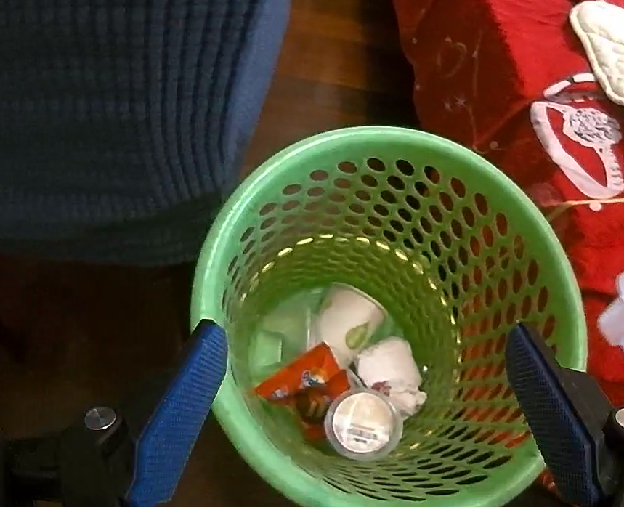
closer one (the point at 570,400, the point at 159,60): point at 570,400
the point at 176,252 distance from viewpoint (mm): 327
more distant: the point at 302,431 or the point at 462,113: point at 462,113
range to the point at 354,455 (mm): 371
